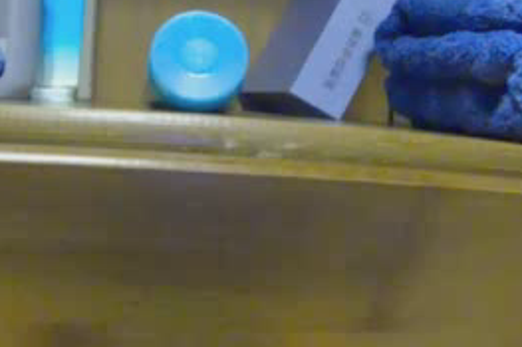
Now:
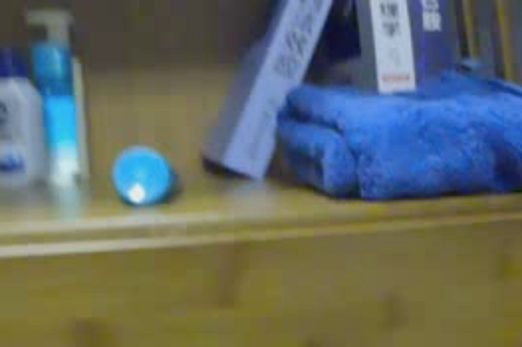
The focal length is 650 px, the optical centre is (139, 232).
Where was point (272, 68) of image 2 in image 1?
out of view
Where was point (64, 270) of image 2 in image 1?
[34, 210]
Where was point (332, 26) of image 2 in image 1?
out of view
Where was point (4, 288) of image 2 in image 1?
out of view
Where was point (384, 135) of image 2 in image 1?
out of view
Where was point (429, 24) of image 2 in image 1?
out of view
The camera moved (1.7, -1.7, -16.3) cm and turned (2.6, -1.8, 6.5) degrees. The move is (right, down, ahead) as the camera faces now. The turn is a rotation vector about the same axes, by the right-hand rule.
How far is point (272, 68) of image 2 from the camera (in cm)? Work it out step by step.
Match in image 1: out of view, so can't triangulate
Depth by eye ≈ 48.7 cm
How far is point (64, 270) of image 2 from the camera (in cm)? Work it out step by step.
Match in image 1: (34, 210)
Lens distortion: too large to triangulate
Depth by eye ≈ 30.2 cm
